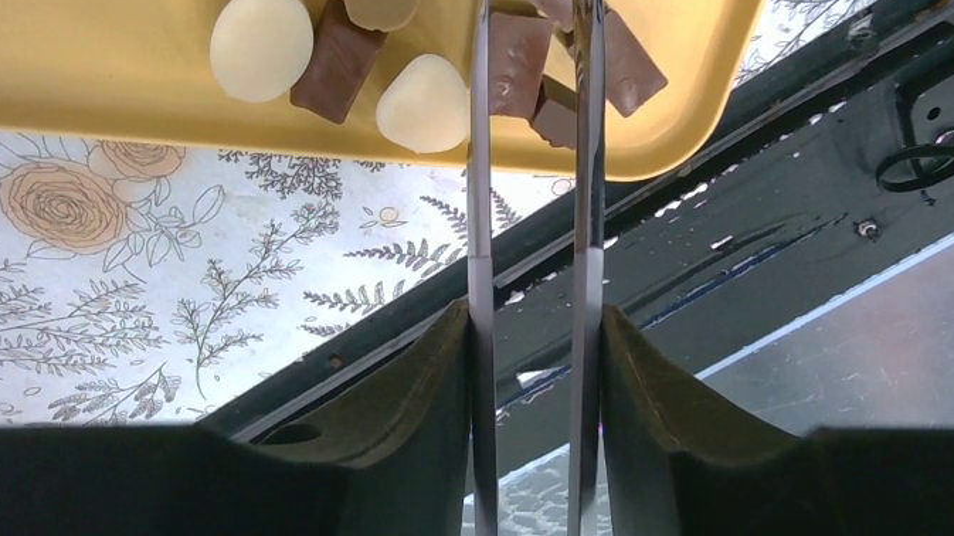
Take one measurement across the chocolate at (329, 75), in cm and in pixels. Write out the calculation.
Physical size ≈ 3.2 cm
Edges: (313, 112), (354, 24)
Size in pixels = √((354 - 313)² + (112 - 24)²) = 97 px
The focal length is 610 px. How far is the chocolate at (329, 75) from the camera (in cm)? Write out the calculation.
Distance = focal length · physical size / size in pixels = 610 · 3.2 / 97 = 20.1 cm
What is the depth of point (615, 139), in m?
0.24
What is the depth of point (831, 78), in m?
0.26
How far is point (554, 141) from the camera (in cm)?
22.5
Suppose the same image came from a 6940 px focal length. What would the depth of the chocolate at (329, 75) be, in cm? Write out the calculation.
Distance = focal length · physical size / size in pixels = 6940 · 3.2 / 97 = 228.9 cm
